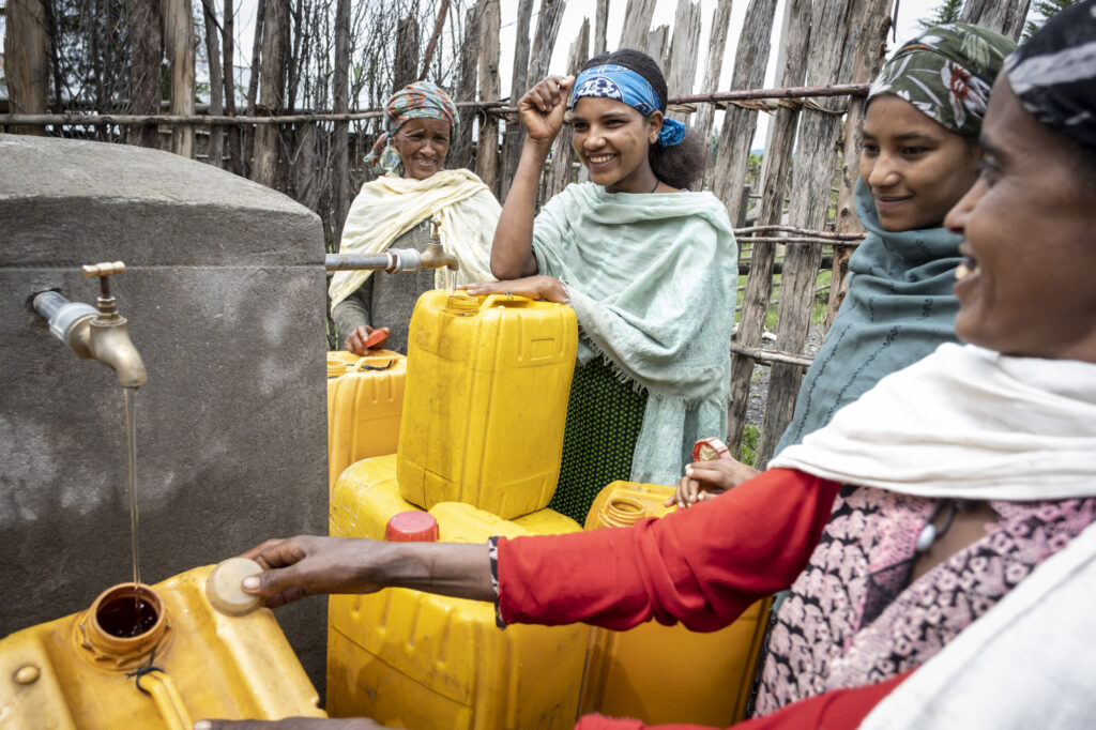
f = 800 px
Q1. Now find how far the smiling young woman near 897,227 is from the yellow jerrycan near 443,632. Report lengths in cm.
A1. 82.9 centimeters.

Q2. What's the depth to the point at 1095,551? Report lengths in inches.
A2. 24.1 inches.

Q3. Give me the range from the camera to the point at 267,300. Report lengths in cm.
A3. 106.7 centimeters.

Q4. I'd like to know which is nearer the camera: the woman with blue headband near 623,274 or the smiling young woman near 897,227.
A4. The smiling young woman.

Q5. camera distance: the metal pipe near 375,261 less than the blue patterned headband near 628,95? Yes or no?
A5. Yes.

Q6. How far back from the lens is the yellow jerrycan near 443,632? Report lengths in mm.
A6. 1002 millimeters.

